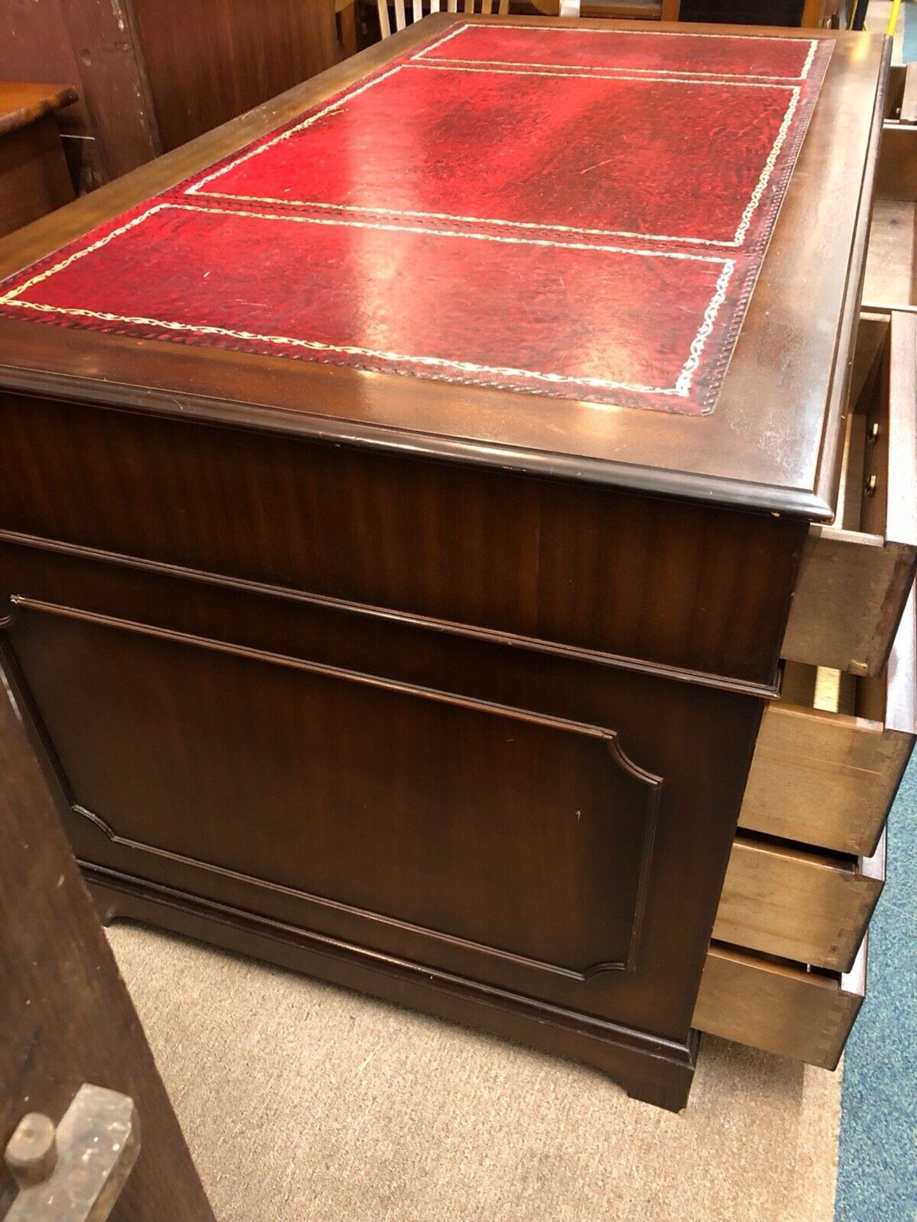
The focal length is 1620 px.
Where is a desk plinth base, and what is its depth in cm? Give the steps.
Location: (413, 985)
Endpoints: (86, 883), (692, 1078)
Size in the image = √((692 - 86)² + (1078 - 883)²) = 637 px
Actual size ≈ 76.0 cm
Distance from the camera = focal length · actual size / size in the image = 1620 · 76.0 / 637 = 193.3 cm
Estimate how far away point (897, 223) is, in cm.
238.7
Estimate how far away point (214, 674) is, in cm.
176.6
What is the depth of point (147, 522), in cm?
164.4
